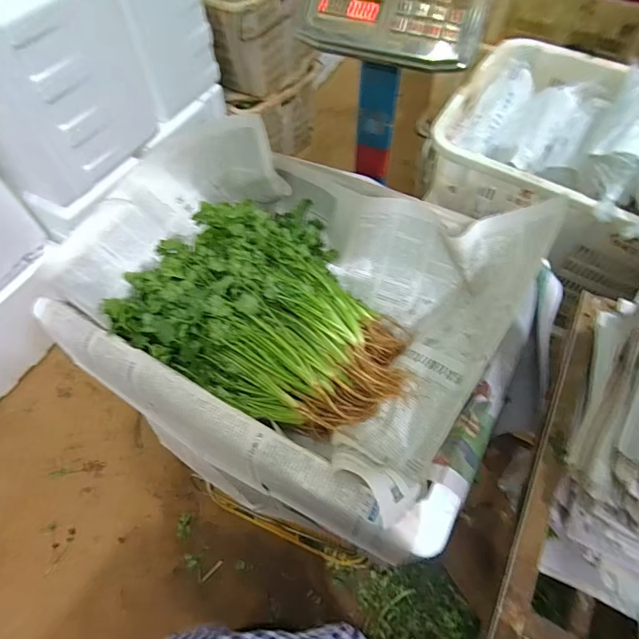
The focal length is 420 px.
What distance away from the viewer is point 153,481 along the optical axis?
4.050ft

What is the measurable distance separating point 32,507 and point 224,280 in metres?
1.110

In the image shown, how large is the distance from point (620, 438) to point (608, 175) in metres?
0.657

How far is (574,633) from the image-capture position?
39.5 cm

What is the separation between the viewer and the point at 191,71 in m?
1.430

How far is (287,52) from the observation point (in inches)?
62.33

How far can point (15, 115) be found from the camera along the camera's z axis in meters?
1.072

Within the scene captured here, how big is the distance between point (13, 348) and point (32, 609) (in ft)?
2.438

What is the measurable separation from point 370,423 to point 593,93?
3.216 ft

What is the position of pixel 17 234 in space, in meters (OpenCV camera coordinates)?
(-0.888, -0.248, 1.227)

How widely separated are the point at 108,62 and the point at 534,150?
114.5cm

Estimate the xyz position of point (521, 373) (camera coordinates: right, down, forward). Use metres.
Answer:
(0.313, 0.084, 0.648)

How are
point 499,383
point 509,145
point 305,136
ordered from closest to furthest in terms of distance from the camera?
1. point 499,383
2. point 509,145
3. point 305,136

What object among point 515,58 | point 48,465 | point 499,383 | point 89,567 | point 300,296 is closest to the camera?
point 499,383

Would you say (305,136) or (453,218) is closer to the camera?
(453,218)

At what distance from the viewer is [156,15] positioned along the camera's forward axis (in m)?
1.240

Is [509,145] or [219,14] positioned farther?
[219,14]

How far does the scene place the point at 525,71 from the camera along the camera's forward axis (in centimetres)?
102.5

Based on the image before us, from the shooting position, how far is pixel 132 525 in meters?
1.180

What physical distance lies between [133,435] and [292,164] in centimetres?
102.9

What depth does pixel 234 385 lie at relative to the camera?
21.80 inches

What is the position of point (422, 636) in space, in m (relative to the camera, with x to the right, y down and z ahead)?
(0.252, 0.773, 1.019)

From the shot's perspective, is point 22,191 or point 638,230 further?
point 22,191
